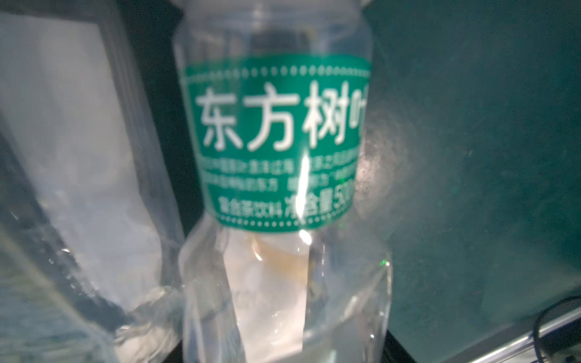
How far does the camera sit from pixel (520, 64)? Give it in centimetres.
~7.5 centimetres.
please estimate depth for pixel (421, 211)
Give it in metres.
~0.101 metres.
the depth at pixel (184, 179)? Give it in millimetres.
~88 millimetres.
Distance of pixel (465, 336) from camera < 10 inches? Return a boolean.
True
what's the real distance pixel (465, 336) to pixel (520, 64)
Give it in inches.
~6.6 inches.
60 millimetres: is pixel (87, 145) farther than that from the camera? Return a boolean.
True
